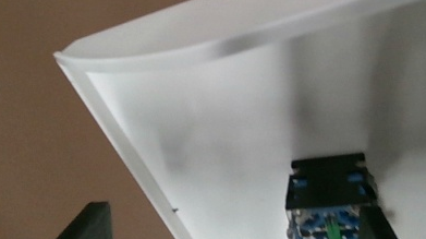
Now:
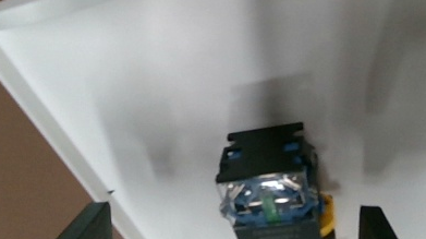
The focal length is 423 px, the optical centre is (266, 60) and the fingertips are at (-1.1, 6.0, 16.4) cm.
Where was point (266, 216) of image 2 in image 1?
out of view
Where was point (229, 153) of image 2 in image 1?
[294, 180]
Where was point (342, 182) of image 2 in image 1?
[397, 206]
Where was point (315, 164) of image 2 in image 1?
[376, 193]
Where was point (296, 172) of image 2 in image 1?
[362, 203]
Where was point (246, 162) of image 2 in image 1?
[313, 190]
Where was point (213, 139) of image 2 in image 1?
[276, 165]
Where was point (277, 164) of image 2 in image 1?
[343, 194]
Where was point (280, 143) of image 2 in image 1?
[344, 173]
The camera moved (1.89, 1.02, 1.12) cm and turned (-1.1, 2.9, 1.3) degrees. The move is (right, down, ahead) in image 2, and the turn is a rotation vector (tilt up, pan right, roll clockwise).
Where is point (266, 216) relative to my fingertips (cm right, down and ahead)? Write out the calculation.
In image 1: out of view, so can't triangulate
Depth by eye: about 16.1 cm
Right of the camera = (x - centre x) * depth / focal length = (266 - 266) * 16.1 / 423 = 0.0 cm
Down from the camera = (y - centre y) * depth / focal length = (216 - 60) * 16.1 / 423 = 5.9 cm
From the fingertips = (right, down, depth) - fingertips = (0.0, 5.9, 16.1) - (-1.1, 6.0, 16.4) = (1.1, -0.1, -0.3) cm
Would the fingertips close on that exact spot? yes
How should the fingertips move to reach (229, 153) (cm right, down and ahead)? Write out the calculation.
In image 1: (294, 180)
Lens distortion: small
Without the rotation = (294, 180) rotated by (1.1, -2.9, -1.3) degrees = (275, 171)
Shift in x = 275 - 229 = 46 px
Pixels from centre = 275 - 266 = 9 px
Depth = (focal length * move right - pixels from centre * move ahead) / shift = (423 * 1.89 - 9 * 1.12) / 46 = (799.47 - 10.08) / 46 = 789.39 / 46 = 17.2 cm
Right of the camera = (x - centre x) * depth / focal length = (229 - 266) * 17.2 / 423 = -1.5 cm
Down from the camera = (y - centre y) * depth / focal length = (153 - 60) * 17.2 / 423 = 3.8 cm
From the fingertips = (right, down, depth) - fingertips = (-1.5, 3.8, 17.2) - (-1.1, 6.0, 16.4) = (-0.4, -2.2, 0.8) cm
Would the fingertips close on that exact spot? no
